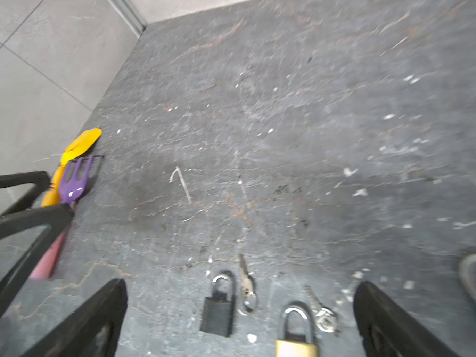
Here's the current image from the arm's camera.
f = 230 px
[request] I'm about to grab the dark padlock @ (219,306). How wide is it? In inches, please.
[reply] 1.2 inches.
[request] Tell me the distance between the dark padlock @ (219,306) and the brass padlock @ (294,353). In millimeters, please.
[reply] 80 millimeters.
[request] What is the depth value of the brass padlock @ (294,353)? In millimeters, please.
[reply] 195 millimeters.
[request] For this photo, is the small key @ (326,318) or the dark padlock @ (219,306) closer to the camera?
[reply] The small key.
